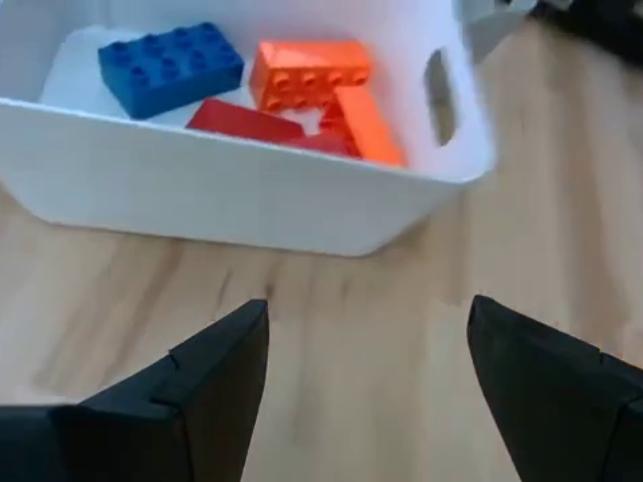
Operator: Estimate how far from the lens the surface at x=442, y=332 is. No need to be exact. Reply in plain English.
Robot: 22 centimetres, roughly.
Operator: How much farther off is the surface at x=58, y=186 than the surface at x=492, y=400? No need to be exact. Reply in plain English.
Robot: Depth difference is 7 centimetres.
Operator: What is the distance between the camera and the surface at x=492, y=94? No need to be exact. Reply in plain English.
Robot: I'd estimate 33 centimetres.
